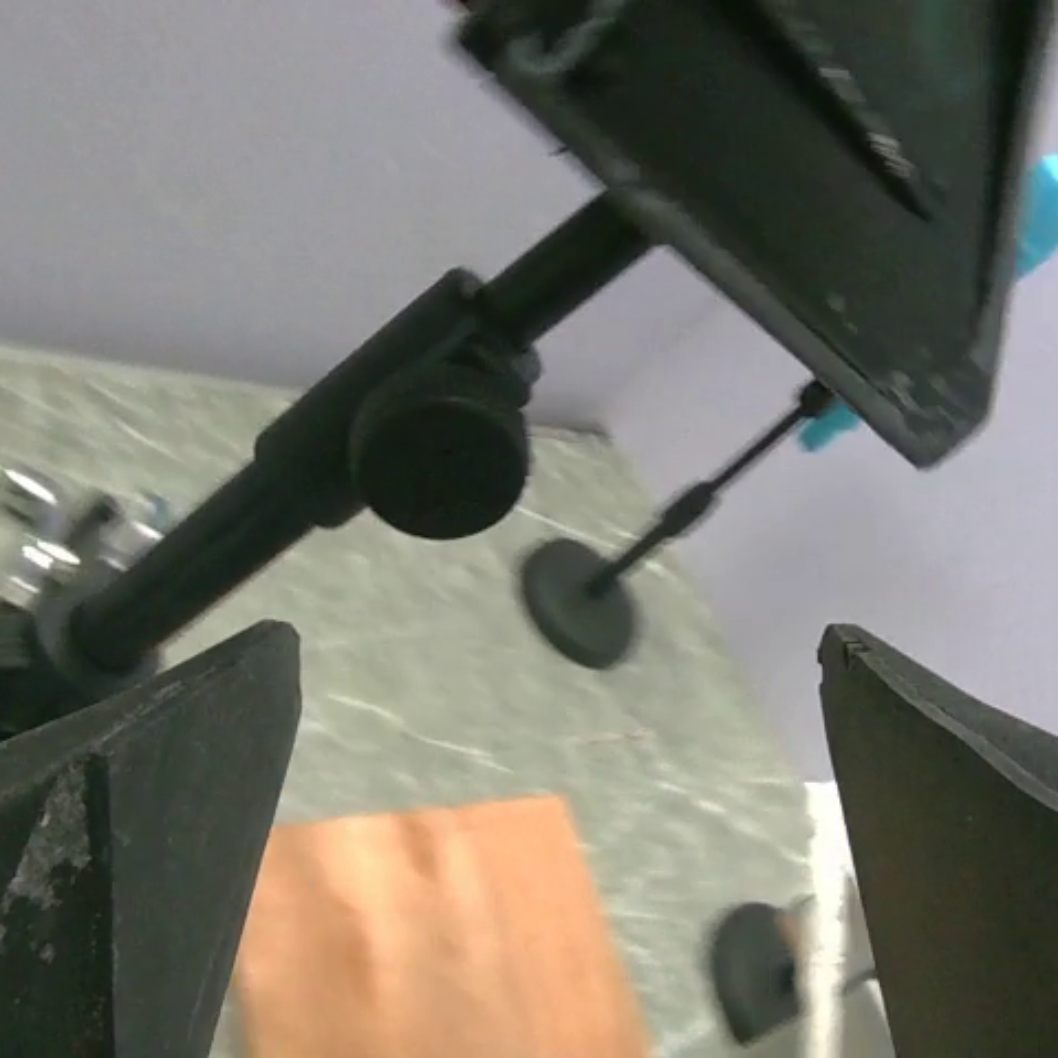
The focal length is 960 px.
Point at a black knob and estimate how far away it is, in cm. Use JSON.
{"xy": [435, 439], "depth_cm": 11.8}
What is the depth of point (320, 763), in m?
0.52
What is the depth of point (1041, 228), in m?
0.50
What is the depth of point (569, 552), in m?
0.75
